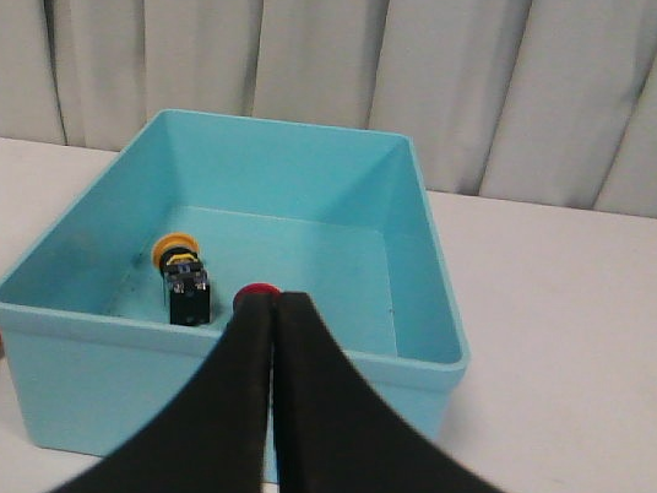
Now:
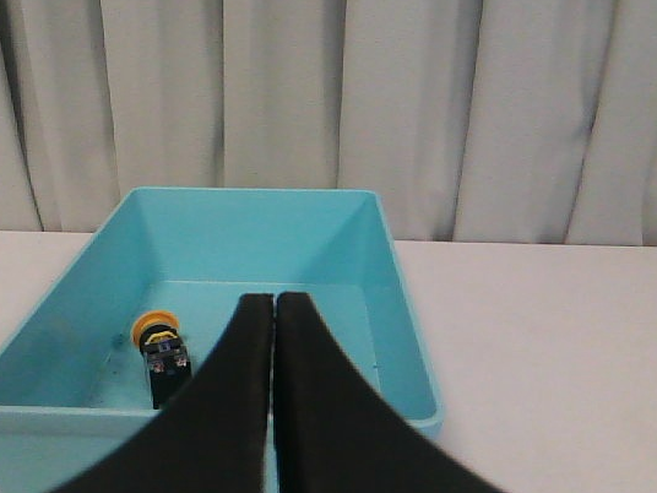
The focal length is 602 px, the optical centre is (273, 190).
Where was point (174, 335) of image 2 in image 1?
[195, 258]
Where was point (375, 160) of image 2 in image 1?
[411, 105]
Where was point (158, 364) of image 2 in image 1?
[178, 285]
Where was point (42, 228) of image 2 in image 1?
[66, 142]
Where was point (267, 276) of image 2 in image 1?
[290, 212]
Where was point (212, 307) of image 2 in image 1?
[231, 236]
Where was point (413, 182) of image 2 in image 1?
[447, 132]
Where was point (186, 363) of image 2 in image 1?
[206, 287]
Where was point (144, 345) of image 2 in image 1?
[164, 265]
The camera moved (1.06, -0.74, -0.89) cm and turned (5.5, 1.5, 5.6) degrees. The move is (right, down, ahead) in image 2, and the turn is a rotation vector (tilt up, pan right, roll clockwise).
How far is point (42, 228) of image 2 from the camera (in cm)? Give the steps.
Same point in image 1: (66, 142)
Lens distortion: small
Corrected for the turn = (66, 142) rotated by (-5.5, -1.5, -5.6) degrees = (48, 221)
Shift in y = 221 - 228 = -7 px, too small to triangulate
Depth ≈ 74.0 cm
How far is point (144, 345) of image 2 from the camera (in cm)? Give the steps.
Same point in image 1: (164, 265)
Lens distortion: small
Corrected for the turn = (164, 265) rotated by (-5.5, -1.5, -5.6) degrees = (156, 336)
Shift in x = 156 - 144 = 12 px
Pixels from centre = 156 - 273 = -117 px
Depth = (focal length · move right - pixels from centre · move ahead) / shift = (602 · 1.06 - (-117) · (-0.89)) / 12 = (638.12 - 104.13) / 12 = 533.99 / 12 = 44.5 cm
